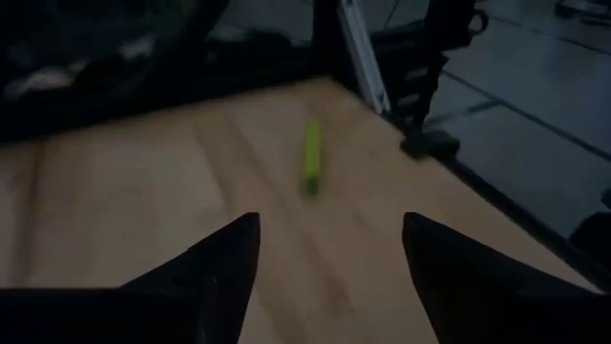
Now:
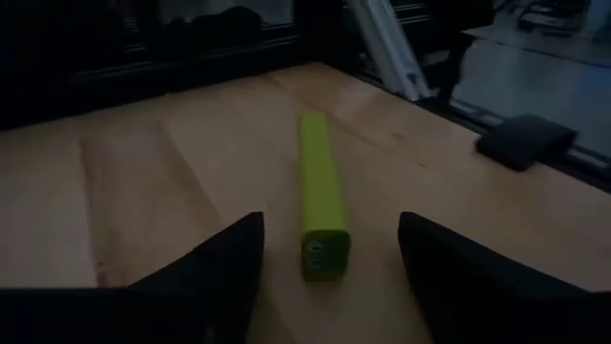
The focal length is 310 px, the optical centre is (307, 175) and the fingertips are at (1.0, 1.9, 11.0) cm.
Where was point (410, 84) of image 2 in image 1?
[378, 101]
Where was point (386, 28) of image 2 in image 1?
[365, 58]
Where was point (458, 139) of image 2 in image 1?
[392, 139]
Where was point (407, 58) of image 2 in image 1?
[378, 81]
